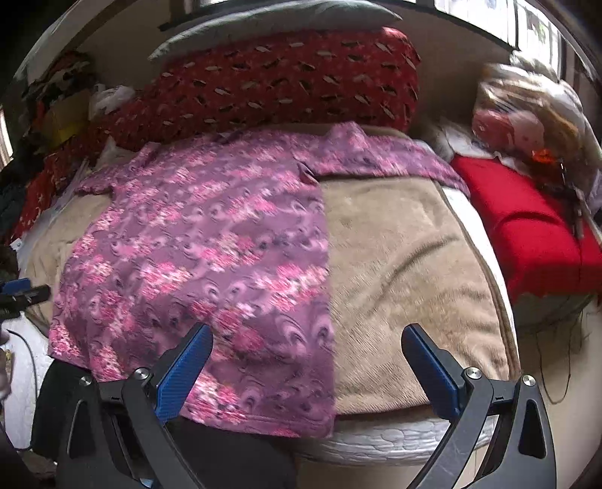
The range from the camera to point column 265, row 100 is 0.499 m.
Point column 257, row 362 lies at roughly 0.178 m from the camera.
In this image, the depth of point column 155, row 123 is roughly 0.523 m.
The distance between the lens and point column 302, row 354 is 0.174 m.
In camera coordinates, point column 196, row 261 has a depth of 0.240 m.
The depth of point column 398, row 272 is 0.225 m.
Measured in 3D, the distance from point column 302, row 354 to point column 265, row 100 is 0.595 m.
